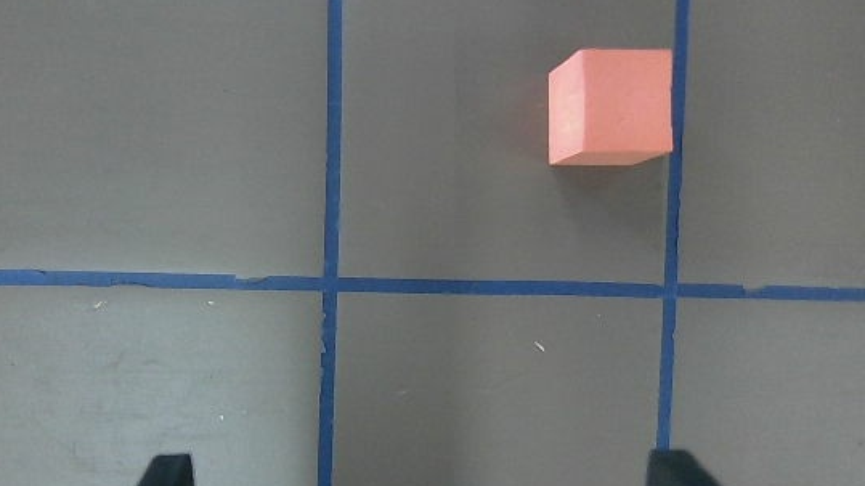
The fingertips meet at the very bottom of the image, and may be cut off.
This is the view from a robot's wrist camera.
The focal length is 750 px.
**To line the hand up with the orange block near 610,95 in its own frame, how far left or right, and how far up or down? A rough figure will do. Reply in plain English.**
Move 13 cm to the right and 9 cm up.

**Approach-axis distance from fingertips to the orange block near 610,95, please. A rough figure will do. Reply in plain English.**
Approximately 33 cm.

